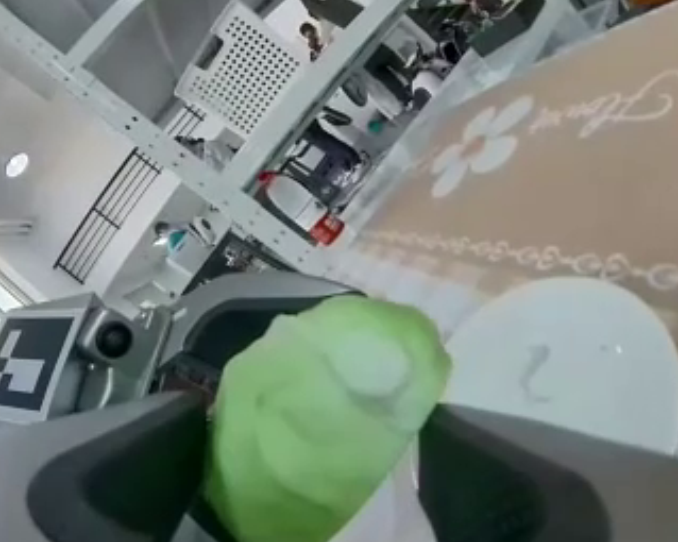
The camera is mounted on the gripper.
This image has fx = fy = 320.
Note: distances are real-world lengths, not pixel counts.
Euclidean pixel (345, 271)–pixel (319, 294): 38.9 cm
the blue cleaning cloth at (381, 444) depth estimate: Not in frame
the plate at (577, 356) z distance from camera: 15.0 cm
